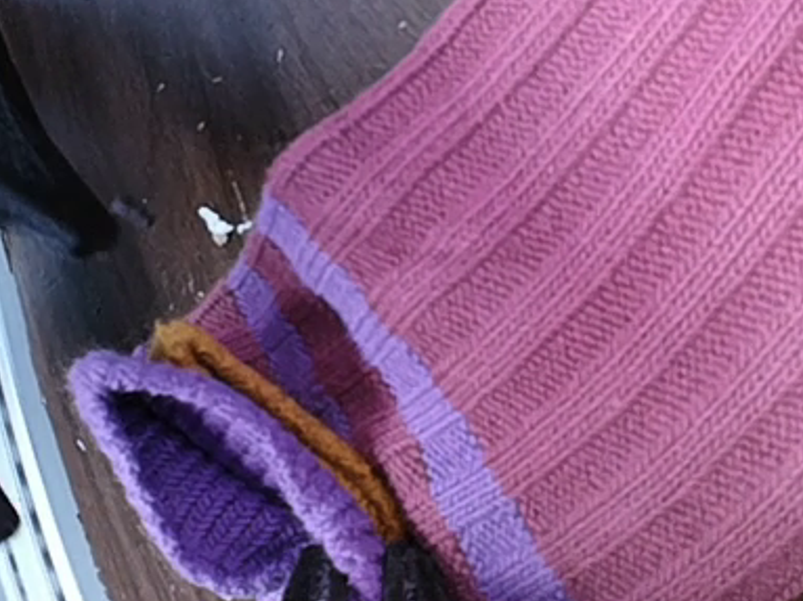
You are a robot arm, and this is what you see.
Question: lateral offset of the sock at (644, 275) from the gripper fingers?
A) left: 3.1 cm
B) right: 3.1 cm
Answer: B

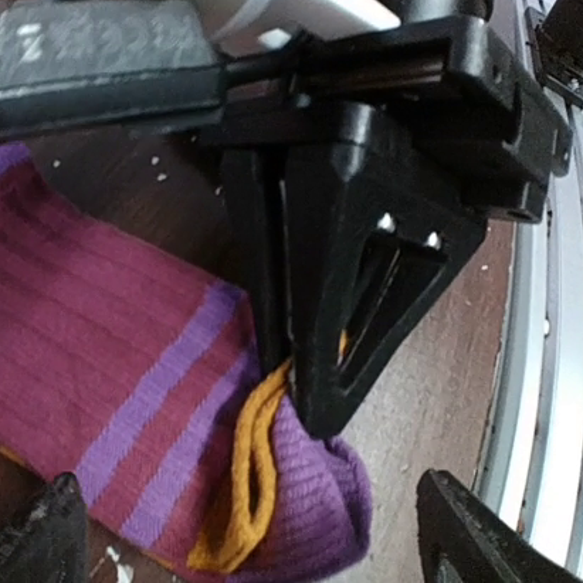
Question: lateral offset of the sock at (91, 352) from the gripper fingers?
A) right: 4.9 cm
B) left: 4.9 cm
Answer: B

